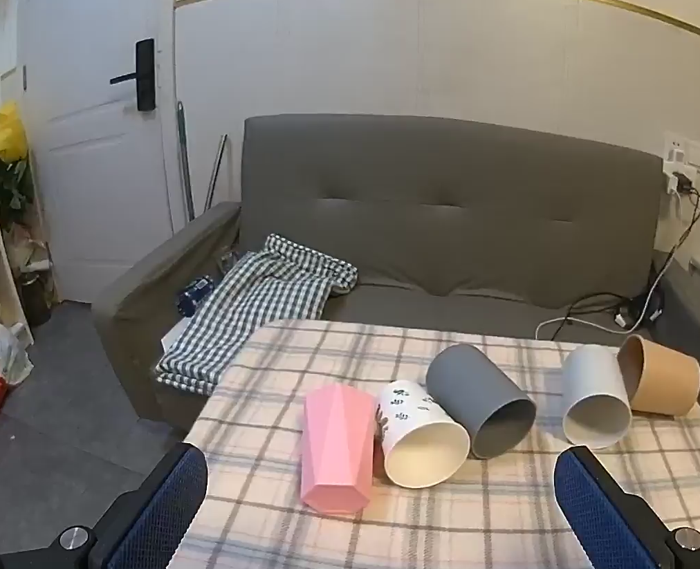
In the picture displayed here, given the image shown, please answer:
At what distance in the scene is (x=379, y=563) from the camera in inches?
10.28

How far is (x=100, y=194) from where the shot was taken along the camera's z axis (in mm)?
1459

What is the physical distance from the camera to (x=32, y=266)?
1.59 metres

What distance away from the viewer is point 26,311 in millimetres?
1539

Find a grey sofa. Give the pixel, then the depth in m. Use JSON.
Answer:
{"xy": [437, 228], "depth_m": 1.065}

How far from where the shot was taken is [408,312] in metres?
1.00

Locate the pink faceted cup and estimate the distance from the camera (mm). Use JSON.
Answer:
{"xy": [337, 453], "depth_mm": 301}

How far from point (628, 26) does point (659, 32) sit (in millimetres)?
102

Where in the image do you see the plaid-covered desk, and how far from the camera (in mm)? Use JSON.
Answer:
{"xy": [430, 546], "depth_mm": 273}

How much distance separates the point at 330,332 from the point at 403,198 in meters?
0.61

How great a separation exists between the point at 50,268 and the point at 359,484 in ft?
6.63

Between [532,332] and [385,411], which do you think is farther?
[532,332]

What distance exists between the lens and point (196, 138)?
1.27m

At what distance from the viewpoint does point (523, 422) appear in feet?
1.18

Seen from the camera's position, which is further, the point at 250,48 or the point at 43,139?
the point at 43,139

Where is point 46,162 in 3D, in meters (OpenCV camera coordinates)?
(-1.327, -0.568, 1.461)

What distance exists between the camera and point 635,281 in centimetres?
96.2

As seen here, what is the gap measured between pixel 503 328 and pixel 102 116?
1534mm

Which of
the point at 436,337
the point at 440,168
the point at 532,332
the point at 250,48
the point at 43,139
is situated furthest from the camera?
the point at 43,139

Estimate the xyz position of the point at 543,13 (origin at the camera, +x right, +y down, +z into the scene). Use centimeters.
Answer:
(49.3, -74.5, 88.5)
